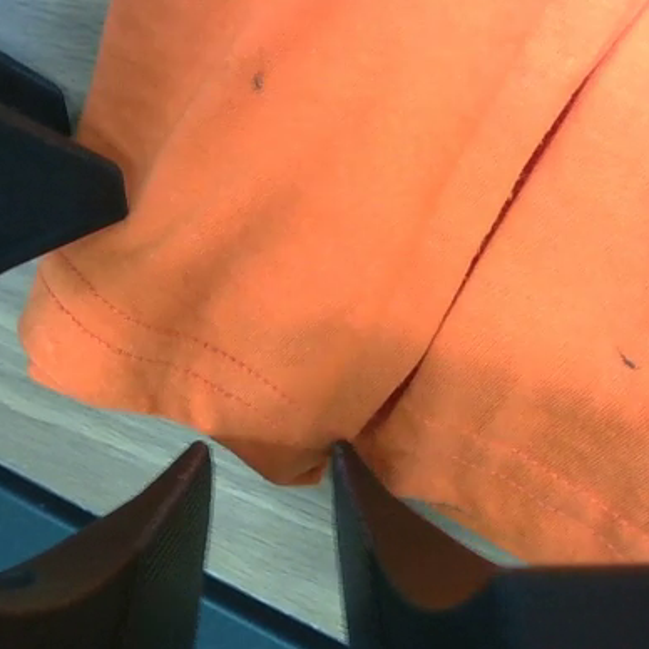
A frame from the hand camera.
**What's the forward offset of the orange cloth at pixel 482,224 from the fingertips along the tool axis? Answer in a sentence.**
Along the gripper's pointing direction, the orange cloth at pixel 482,224 lies ahead of the fingertips by 0.7 in.

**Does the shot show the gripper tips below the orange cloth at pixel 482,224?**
Yes.

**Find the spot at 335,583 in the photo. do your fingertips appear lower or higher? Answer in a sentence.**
The fingertips are higher in the photo.

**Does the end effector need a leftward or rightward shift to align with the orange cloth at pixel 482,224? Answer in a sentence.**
To reach the orange cloth at pixel 482,224, the hand has to go right.

